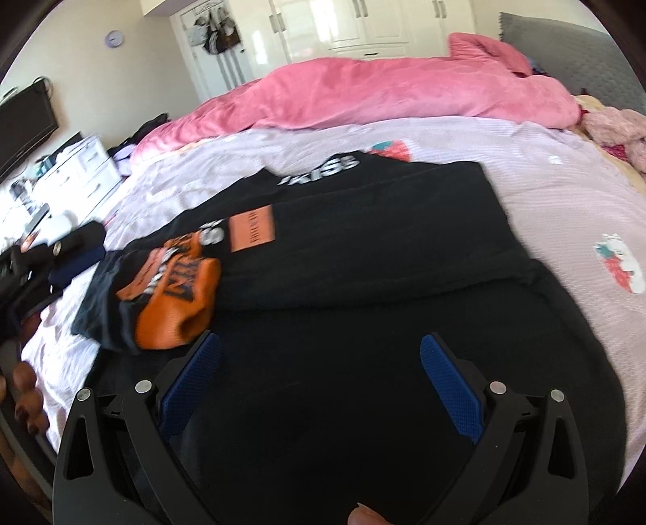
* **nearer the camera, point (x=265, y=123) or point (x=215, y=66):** Point (x=265, y=123).
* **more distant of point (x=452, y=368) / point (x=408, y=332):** Point (x=408, y=332).
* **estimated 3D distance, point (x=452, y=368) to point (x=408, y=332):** 61 mm.
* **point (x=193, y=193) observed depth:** 340 mm.
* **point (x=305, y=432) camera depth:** 109 mm.
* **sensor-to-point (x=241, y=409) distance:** 122 mm.
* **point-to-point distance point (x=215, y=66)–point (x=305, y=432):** 3615 mm.
